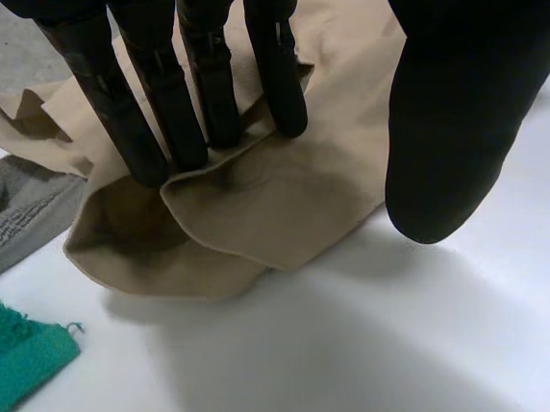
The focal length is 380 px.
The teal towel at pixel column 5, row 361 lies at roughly 134 millimetres from the camera.
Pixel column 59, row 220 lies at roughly 210 millimetres from the camera.
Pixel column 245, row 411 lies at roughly 110 millimetres from the camera.
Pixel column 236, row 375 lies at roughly 118 millimetres from the camera.
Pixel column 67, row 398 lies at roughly 126 millimetres from the camera.
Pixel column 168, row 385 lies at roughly 121 millimetres from the camera.
